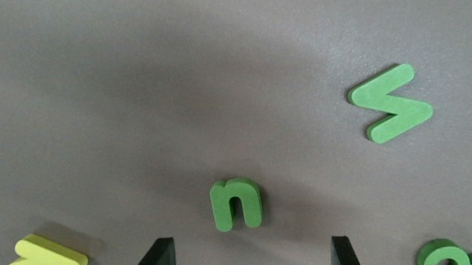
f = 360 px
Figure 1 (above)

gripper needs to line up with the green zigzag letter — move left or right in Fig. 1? right
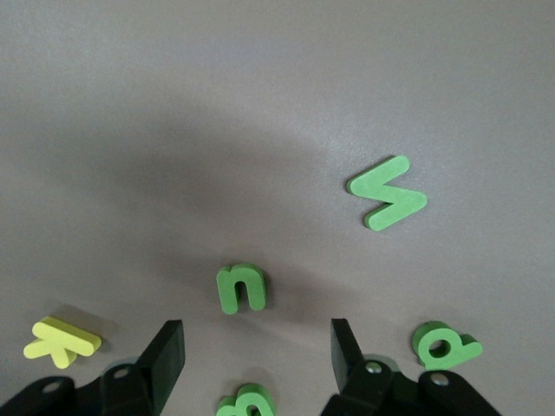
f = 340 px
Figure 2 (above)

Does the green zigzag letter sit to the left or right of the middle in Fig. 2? right
